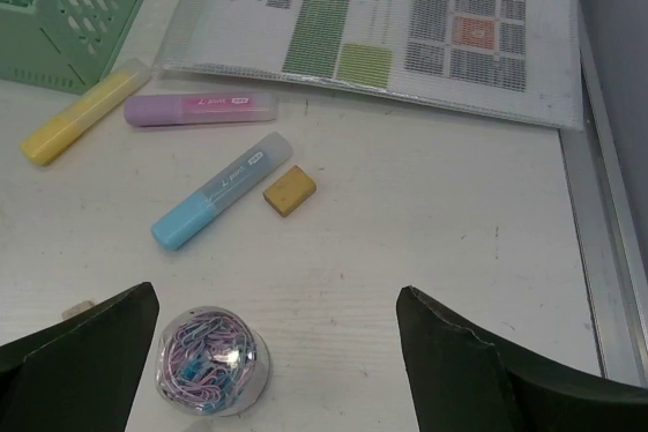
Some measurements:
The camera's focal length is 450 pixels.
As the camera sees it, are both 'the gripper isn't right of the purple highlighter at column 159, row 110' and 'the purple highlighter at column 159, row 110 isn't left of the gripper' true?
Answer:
no
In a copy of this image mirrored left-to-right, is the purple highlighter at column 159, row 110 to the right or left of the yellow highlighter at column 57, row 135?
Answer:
left
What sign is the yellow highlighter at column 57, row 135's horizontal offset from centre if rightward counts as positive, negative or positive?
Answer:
negative
